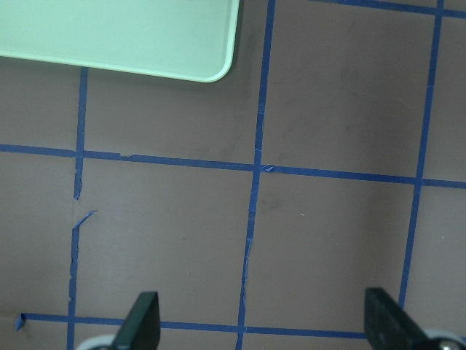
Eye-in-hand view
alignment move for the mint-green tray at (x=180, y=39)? Left by 8.7 centimetres, up by 20.8 centimetres.
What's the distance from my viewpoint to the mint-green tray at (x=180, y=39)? About 44.9 centimetres.
